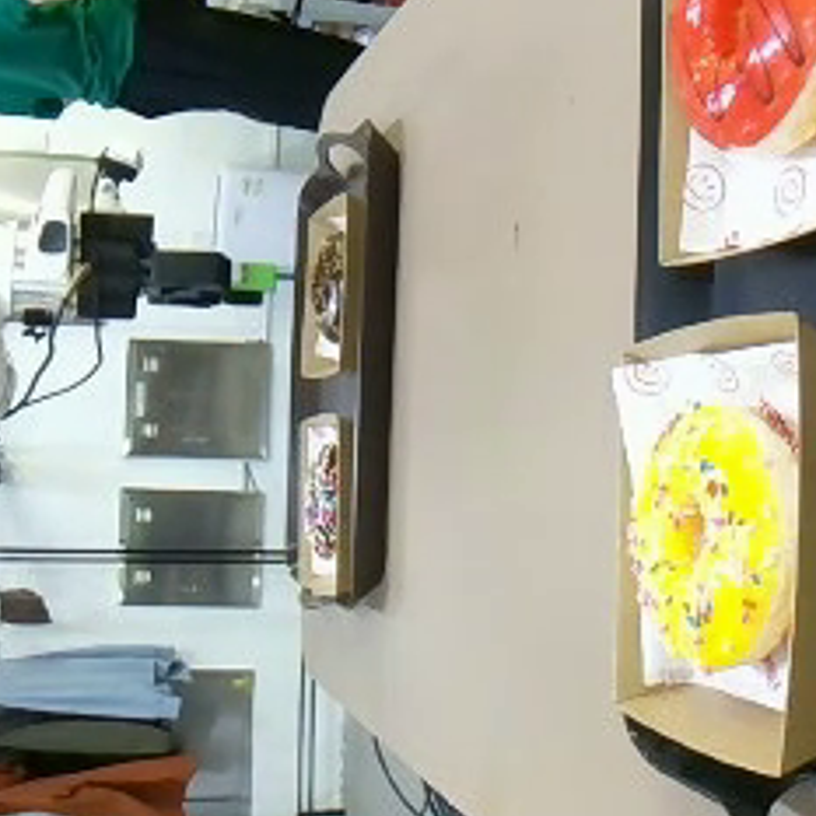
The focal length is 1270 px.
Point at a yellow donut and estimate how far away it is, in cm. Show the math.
Pixel: (719, 492)
Opposite edges: (714, 408), (714, 667)
Size in the image = 667 - 408 = 259 px
Actual size ≈ 8.7 cm
Distance from the camera = focal length × actual size / size in the image = 1270 × 8.7 / 259 = 42.7 cm
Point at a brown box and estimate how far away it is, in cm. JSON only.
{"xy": [751, 737], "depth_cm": 39.9}
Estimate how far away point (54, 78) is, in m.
2.749
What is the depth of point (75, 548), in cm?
424.4
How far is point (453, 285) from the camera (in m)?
0.816
